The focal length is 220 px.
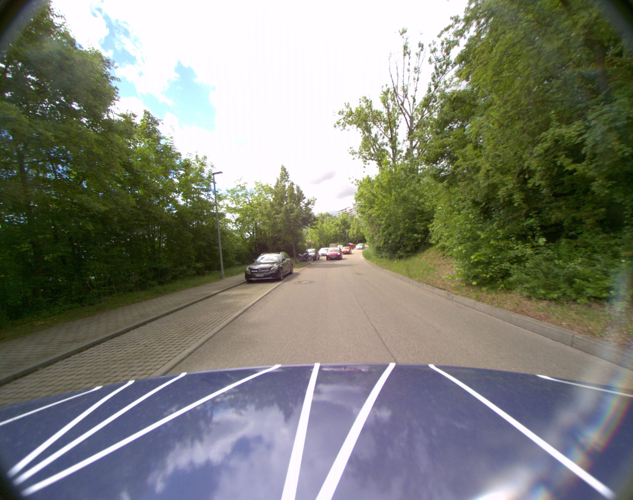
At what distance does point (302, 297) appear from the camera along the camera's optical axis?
7773mm

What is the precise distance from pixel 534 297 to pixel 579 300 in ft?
2.62

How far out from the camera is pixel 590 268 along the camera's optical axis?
13.5ft

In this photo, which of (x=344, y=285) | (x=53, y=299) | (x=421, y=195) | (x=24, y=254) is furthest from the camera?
(x=421, y=195)

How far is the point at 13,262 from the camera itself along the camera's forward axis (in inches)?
249

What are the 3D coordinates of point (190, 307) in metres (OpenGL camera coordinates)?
(-3.89, -1.68, -6.81)

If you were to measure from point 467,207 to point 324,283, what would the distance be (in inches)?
262

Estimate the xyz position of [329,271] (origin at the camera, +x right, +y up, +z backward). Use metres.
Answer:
(0.90, -1.39, -16.61)

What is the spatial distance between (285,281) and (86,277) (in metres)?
7.29

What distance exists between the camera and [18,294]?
18.0 feet

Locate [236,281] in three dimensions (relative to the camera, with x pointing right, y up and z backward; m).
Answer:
(-4.42, -1.60, -12.12)

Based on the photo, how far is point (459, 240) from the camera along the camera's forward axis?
7371 millimetres

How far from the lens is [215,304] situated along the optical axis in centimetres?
725

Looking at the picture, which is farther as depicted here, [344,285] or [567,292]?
[344,285]

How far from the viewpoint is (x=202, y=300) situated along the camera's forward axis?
7.80m

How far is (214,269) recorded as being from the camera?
16.1 meters

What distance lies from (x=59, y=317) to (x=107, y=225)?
278 cm

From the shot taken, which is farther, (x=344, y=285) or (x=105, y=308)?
(x=344, y=285)

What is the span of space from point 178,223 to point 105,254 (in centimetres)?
332

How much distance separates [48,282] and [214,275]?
24.8 feet

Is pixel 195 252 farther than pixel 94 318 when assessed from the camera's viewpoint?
Yes

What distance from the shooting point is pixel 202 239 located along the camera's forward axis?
47.2 ft

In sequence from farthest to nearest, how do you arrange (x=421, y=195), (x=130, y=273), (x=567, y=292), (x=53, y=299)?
1. (x=421, y=195)
2. (x=130, y=273)
3. (x=53, y=299)
4. (x=567, y=292)
